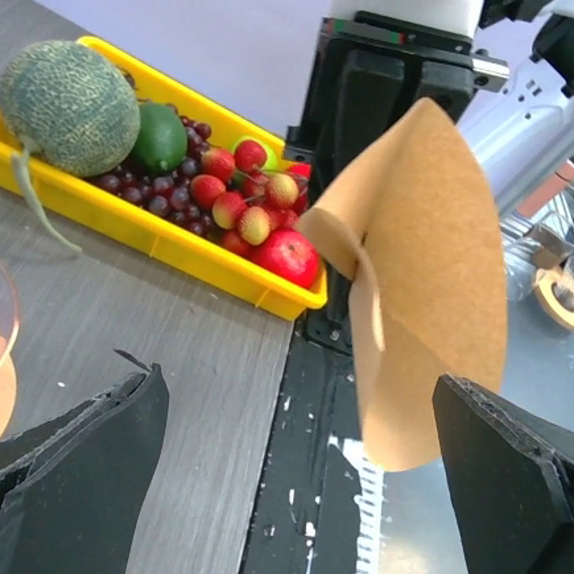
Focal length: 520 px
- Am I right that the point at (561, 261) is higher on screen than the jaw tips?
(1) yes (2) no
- 1
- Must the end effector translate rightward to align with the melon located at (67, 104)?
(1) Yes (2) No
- 2
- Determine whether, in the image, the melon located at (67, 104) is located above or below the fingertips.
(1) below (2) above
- 2
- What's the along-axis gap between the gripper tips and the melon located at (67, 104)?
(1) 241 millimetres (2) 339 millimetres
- 2
